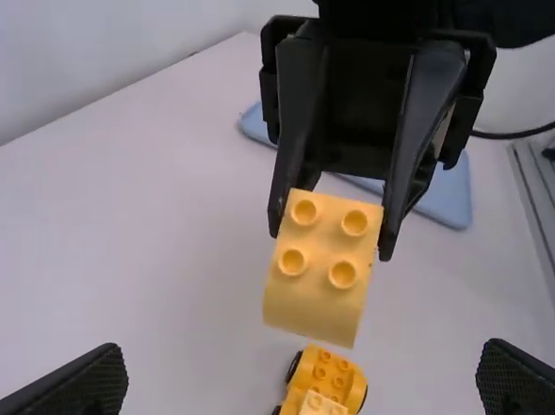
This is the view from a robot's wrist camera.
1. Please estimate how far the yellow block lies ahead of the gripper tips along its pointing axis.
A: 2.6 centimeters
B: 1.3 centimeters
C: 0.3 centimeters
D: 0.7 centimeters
A
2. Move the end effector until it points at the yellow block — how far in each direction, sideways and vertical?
right 0.7 centimeters; up 1.3 centimeters
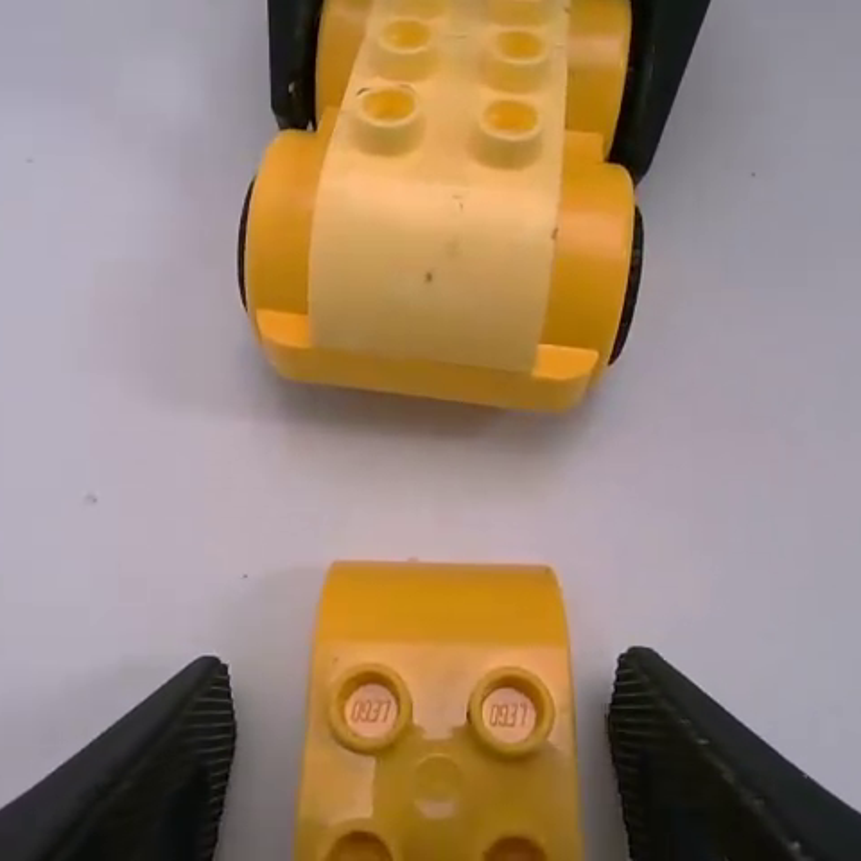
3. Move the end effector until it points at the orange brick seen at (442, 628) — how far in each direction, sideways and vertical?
right 0.2 centimeters; up 1.5 centimeters
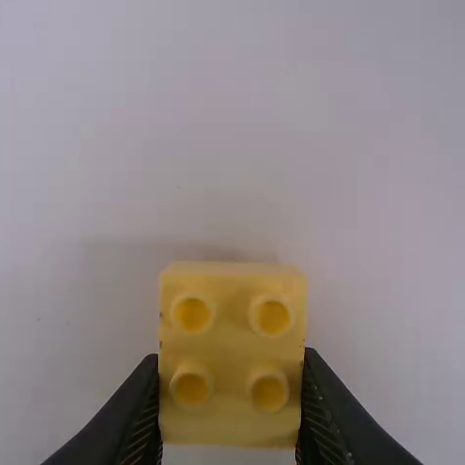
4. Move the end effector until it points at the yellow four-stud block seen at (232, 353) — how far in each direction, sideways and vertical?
right 0.1 centimeters; up 1.5 centimeters
